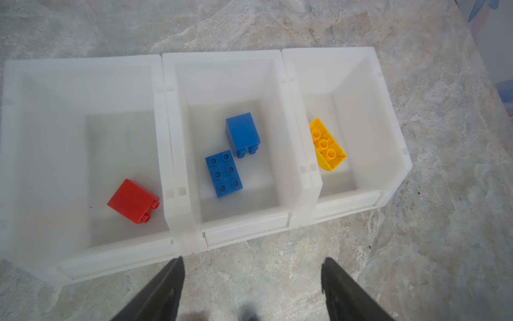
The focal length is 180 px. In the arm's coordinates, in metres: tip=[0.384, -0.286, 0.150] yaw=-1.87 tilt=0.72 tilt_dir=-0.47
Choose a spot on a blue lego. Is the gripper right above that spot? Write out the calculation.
Blue lego: at (241, 129)
Where the gripper would land: (236, 240)
Error right in the picture ≈ 0.004 m
Error up in the picture ≈ 0.117 m
Picture right, in the arm's axes = (cos(yaw), sin(yaw)) = (cos(-1.87), sin(-1.87)) = (-0.295, -0.956)
Picture up, in the arm's axes = (-sin(yaw), cos(yaw)) = (0.956, -0.295)
Move = error right * picture right + error up * picture up = 0.004 * (-0.295, -0.956) + 0.117 * (0.956, -0.295) = (0.111, -0.038) m
Goal = tip + move = (0.384, -0.286) + (0.111, -0.038) = (0.495, -0.324) m
Length of the move = sqrt(0.111^2 + (-0.038)^2) = 0.117 m
Lined up (within 0.02 m)? 0.117 >= 0.02, so no
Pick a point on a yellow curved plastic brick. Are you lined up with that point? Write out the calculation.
Yellow curved plastic brick: at (330, 153)
Where the gripper would land: (236, 240)
Error right in the picture ≈ 0.129 m
Error up in the picture ≈ 0.101 m
Picture right, in the arm's axes = (cos(yaw), sin(yaw)) = (cos(-1.87), sin(-1.87)) = (-0.295, -0.956)
Picture up, in the arm's axes = (-sin(yaw), cos(yaw)) = (0.956, -0.295)
Move = error right * picture right + error up * picture up = 0.129 * (-0.295, -0.956) + 0.101 * (0.956, -0.295) = (0.059, -0.153) m
Goal = tip + move = (0.384, -0.286) + (0.059, -0.153) = (0.443, -0.439) m
Length of the move = sqrt(0.059^2 + (-0.153)^2) = 0.164 m
Lined up (within 0.02 m)? 0.164 >= 0.02, so no
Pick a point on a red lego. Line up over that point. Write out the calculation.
Red lego: at (132, 201)
Where the gripper would land: (236, 240)
Error right in the picture ≈ -0.114 m
Error up in the picture ≈ 0.039 m
Picture right, in the arm's axes = (cos(yaw), sin(yaw)) = (cos(-1.87), sin(-1.87)) = (-0.295, -0.956)
Picture up, in the arm's axes = (-sin(yaw), cos(yaw)) = (0.956, -0.295)
Move = error right * picture right + error up * picture up = -0.114 * (-0.295, -0.956) + 0.039 * (0.956, -0.295) = (0.071, 0.097) m
Goal = tip + move = (0.384, -0.286) + (0.071, 0.097) = (0.455, -0.189) m
Length of the move = sqrt(0.071^2 + 0.097^2) = 0.120 m
Lined up before the move (within 0.02 m)? 0.120 >= 0.02, so no
